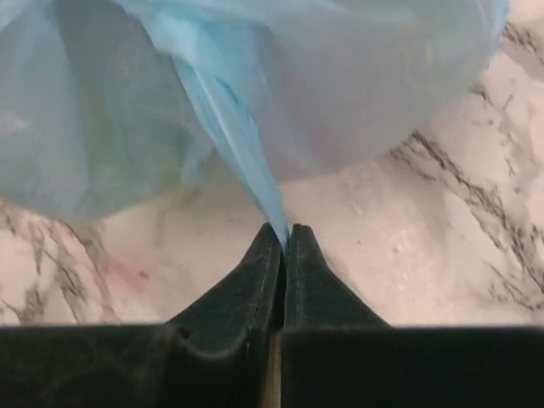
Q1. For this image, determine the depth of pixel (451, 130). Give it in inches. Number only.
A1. 12.6

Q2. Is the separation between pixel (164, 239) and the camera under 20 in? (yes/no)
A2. yes

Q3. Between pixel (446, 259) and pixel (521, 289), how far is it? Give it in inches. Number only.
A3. 2.0

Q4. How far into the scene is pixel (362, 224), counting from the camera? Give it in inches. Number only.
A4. 12.8

